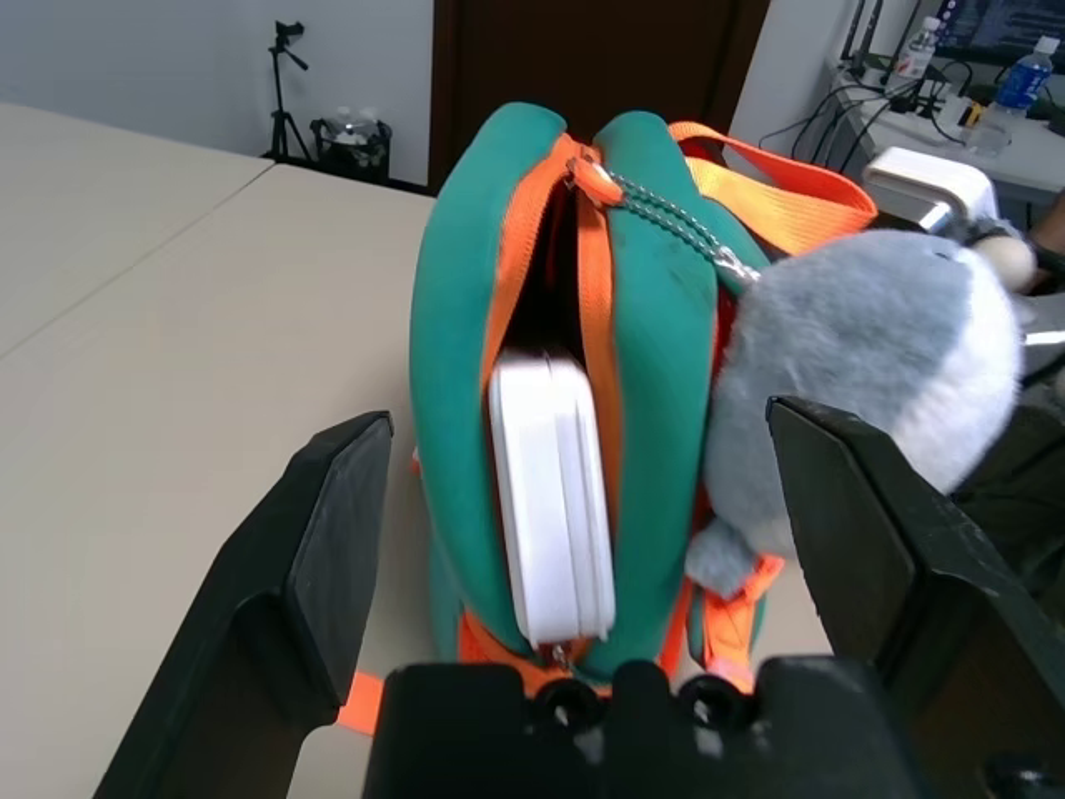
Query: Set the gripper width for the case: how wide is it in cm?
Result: 2.9 cm.
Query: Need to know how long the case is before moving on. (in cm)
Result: 8.2 cm.
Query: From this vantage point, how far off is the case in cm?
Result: 18.0 cm.
